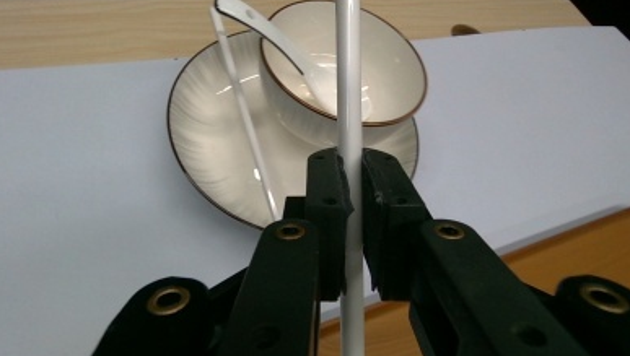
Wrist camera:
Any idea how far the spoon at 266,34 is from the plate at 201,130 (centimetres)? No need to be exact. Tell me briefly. 8 centimeters
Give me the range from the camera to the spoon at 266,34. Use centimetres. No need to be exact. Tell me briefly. Estimated at 22 centimeters.
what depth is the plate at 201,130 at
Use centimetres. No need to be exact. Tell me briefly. Around 26 centimeters.
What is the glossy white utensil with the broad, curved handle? It is a spoon.
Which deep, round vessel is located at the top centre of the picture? A bowl
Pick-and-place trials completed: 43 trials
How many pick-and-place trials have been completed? A total of 43 trials have been completed.
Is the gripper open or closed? Closed on a thin white rod
